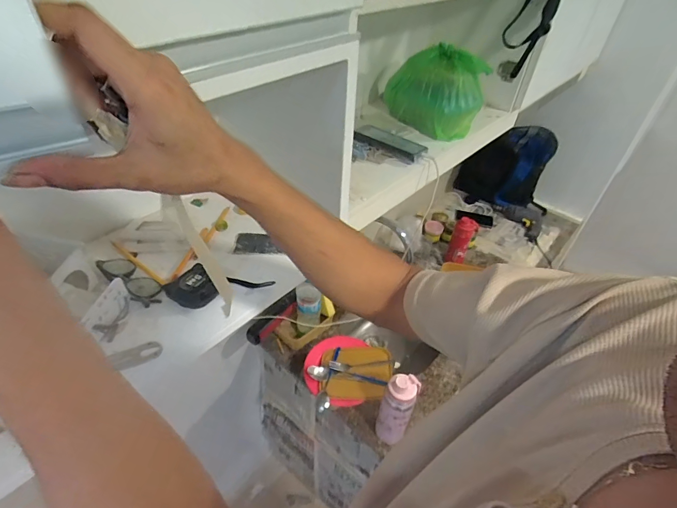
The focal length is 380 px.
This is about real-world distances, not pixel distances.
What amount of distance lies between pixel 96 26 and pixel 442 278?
0.348 m

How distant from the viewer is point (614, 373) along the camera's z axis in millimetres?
239

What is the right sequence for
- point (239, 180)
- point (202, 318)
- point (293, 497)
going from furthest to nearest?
point (293, 497) > point (202, 318) > point (239, 180)

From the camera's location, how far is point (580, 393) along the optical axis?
0.804 feet

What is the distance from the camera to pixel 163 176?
0.255m

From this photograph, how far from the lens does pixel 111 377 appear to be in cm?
25.7

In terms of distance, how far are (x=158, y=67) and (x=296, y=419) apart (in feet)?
4.715

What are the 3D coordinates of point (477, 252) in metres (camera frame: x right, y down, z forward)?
(0.618, -0.008, 1.698)

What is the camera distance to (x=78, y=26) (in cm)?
20.8

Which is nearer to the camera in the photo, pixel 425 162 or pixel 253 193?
pixel 253 193

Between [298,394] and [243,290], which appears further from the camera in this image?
[298,394]

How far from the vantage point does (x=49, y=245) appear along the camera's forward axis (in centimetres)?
55.9

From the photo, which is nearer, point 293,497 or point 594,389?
point 594,389

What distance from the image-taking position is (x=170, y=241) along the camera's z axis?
0.687 meters

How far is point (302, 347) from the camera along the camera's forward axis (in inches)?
49.27

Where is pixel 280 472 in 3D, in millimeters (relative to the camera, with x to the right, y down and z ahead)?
(-283, 1059, 1858)

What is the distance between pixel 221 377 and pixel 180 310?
698 millimetres

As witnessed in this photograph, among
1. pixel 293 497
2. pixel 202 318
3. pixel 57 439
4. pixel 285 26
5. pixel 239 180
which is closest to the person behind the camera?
pixel 57 439

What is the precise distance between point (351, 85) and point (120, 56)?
337 mm

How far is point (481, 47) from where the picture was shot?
4.054ft

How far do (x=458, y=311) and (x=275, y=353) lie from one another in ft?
3.323

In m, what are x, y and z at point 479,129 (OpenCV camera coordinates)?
(0.381, -0.338, 1.036)

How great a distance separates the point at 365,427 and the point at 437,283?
0.826 meters
